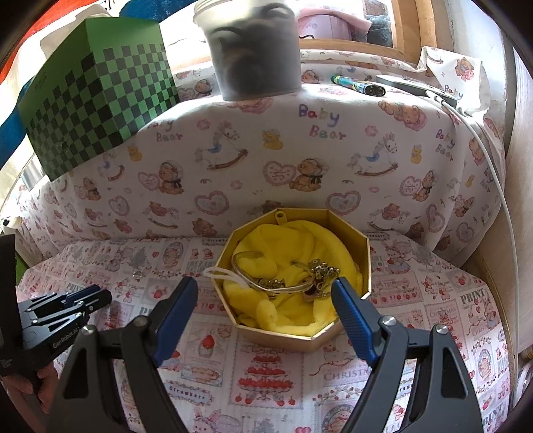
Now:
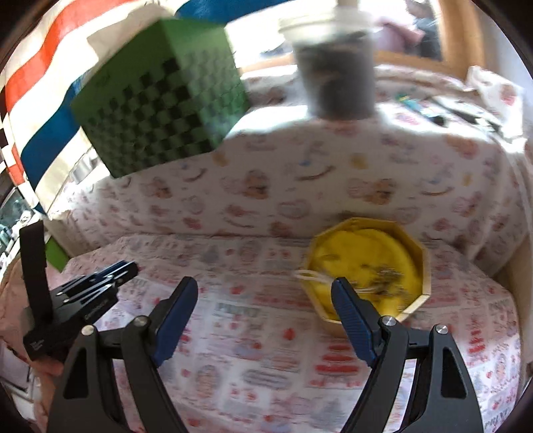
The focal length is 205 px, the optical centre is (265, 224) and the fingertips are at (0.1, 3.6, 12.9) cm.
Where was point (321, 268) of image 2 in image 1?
[238, 266]
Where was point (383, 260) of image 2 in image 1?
[315, 255]
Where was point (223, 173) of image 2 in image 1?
[139, 168]
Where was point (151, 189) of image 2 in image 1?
[83, 191]
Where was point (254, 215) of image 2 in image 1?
[174, 213]
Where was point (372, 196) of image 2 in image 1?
[297, 181]
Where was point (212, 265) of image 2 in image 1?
[138, 268]
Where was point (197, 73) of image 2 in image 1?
[113, 67]
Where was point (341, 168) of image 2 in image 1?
[255, 151]
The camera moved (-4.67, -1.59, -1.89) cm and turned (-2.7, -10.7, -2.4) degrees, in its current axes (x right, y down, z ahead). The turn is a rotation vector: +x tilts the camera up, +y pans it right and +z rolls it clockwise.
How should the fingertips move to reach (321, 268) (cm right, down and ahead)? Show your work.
Match in image 1: (238, 266)
Lens distortion: too large to triangulate
Depth ≈ 18.8 cm
Right of the camera ≈ 5.5 cm
Down from the camera ≈ 4.2 cm
Offset = (right, down, depth) − fingertips = (5.5, 4.2, 18.8) − (0.1, 3.6, 12.9) = (5.4, 0.6, 5.9) cm
Between the fingers? no
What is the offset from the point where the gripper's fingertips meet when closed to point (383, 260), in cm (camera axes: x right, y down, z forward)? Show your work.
Match in image 1: (315, 255)
Lens distortion: too large to triangulate
Depth ≈ 18.5 cm
Right of the camera ≈ 12.3 cm
Down from the camera ≈ 3.8 cm
Offset = (right, down, depth) − fingertips = (12.3, 3.8, 18.5) − (0.1, 3.6, 12.9) = (12.2, 0.2, 5.6) cm
Between the fingers? no
